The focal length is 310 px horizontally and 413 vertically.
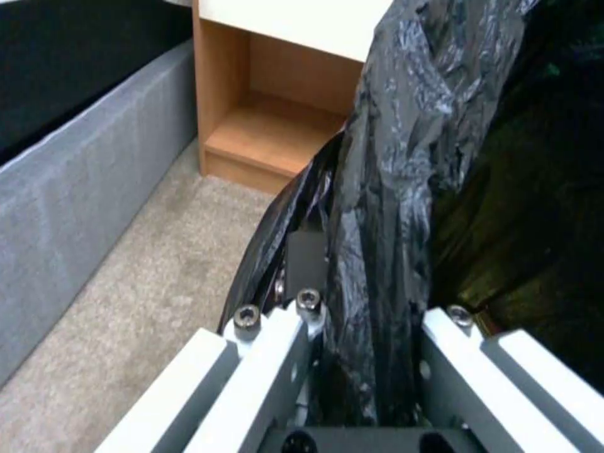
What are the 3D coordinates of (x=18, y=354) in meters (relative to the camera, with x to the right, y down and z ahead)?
(-0.374, 0.128, 0.402)

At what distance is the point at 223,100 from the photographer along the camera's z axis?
76.5 centimetres

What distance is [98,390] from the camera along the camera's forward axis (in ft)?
1.35

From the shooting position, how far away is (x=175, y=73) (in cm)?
68.7

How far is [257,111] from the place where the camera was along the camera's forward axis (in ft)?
2.79

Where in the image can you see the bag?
(391, 207)

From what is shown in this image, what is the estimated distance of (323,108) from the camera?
93.1cm

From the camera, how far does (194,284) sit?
0.55 metres

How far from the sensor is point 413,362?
8.6cm

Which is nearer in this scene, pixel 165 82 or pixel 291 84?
pixel 165 82

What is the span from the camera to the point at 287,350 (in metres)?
0.08

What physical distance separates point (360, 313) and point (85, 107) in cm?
56.3

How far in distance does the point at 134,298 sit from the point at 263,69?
624mm

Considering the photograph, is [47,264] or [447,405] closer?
[447,405]

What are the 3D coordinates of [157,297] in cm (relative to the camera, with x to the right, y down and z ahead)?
(-24.2, 9.2, 51.6)

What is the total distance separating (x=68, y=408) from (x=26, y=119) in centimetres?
28.4

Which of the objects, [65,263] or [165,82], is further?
[165,82]

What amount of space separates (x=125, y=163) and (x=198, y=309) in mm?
243
